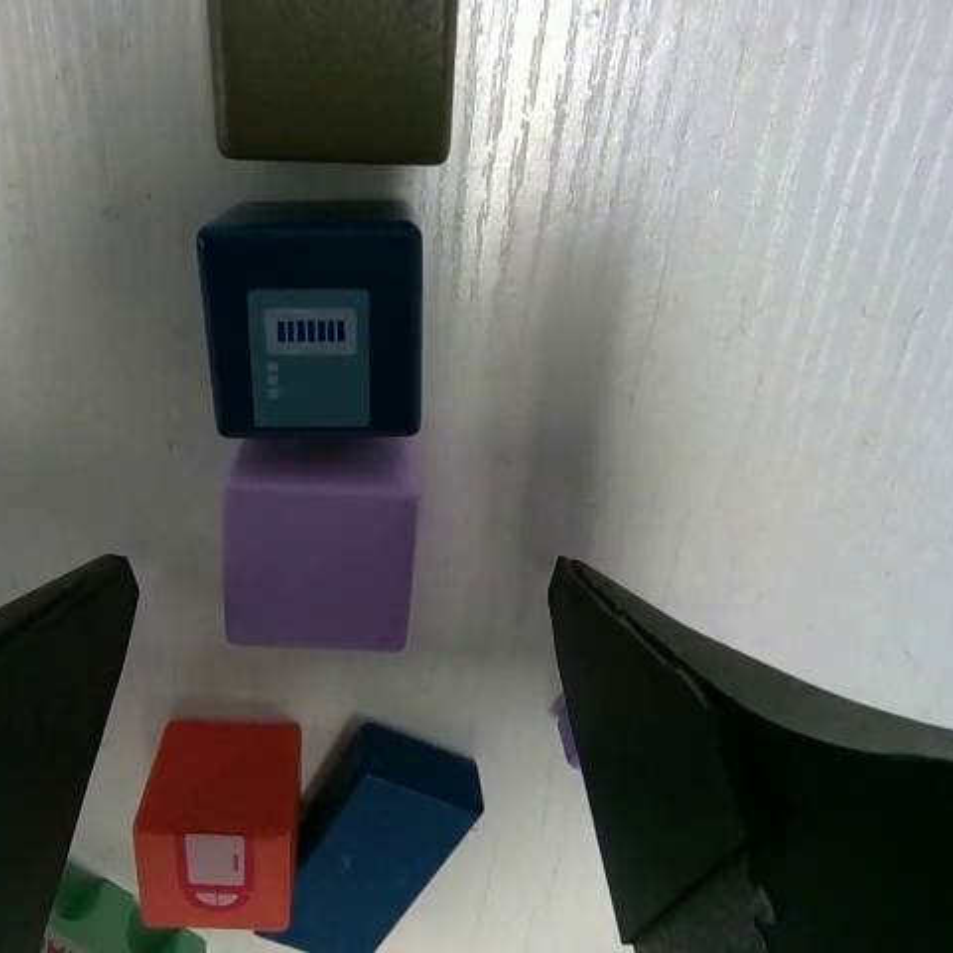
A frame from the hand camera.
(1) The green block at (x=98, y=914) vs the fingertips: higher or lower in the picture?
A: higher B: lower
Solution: B
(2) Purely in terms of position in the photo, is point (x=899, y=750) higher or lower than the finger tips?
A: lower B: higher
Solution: A
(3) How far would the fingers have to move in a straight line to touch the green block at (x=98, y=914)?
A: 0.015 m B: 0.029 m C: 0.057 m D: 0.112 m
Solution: D
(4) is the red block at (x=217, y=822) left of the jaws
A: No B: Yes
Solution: B
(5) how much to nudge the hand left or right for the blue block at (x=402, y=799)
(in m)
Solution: right by 0.012 m
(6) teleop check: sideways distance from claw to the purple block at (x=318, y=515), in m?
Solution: left by 0.002 m
